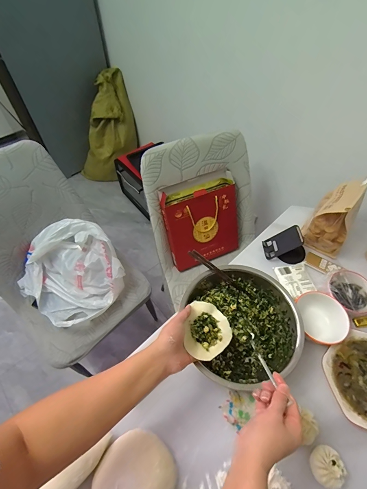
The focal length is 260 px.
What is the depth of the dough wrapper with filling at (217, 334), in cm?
50.4
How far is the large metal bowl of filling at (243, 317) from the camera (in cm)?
59.9
